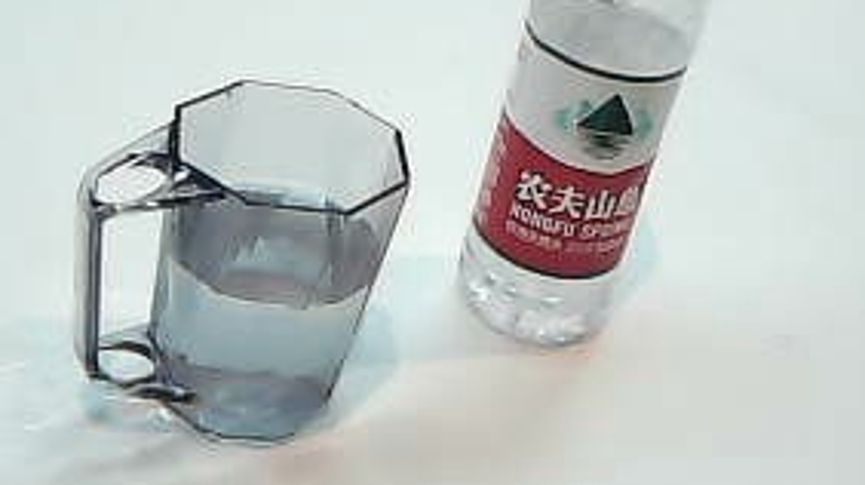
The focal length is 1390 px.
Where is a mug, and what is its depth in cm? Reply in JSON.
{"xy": [283, 185], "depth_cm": 48.3}
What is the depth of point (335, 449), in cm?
48.8
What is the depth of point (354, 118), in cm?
48.7
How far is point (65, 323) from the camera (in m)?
0.517
